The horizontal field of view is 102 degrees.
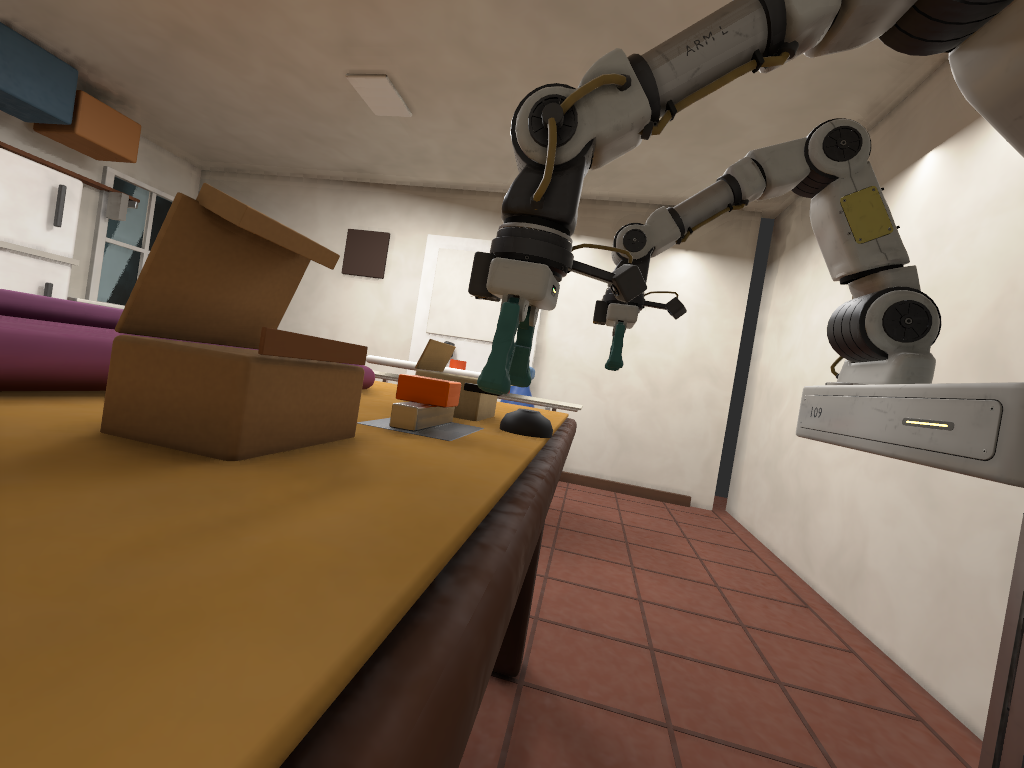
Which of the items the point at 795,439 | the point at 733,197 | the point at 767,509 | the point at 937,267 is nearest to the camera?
the point at 733,197

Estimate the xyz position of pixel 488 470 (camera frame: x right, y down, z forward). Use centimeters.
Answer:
(-2.2, 8.0, 38.9)

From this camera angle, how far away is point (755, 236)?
3713 mm

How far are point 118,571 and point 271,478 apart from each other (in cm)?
12.5

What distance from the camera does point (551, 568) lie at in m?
2.067

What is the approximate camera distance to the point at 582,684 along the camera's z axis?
1293 mm

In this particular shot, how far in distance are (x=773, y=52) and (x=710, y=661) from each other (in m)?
1.811

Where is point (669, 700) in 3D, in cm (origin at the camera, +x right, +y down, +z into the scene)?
(48.3, 97.0, 128.4)

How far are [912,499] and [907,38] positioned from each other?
2.110 m

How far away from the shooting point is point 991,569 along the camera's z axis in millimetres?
1380

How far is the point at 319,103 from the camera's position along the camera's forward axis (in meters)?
3.120

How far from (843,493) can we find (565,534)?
1.502m

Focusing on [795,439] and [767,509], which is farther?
[767,509]

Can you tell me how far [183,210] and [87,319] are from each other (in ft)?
2.103

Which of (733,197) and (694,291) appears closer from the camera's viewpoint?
(733,197)

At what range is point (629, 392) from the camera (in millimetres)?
3896

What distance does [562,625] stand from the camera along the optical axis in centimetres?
158.8

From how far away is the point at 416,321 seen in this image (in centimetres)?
418.8

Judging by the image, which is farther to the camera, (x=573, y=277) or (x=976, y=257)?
(x=573, y=277)

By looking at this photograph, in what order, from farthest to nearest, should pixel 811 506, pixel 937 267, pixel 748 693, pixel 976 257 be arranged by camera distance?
pixel 811 506
pixel 937 267
pixel 976 257
pixel 748 693

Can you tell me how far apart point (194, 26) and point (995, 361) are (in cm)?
430.6

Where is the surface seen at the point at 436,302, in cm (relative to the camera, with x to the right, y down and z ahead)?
(-74.5, -80.4, 413.0)

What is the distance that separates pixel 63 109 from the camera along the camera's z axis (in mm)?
3110
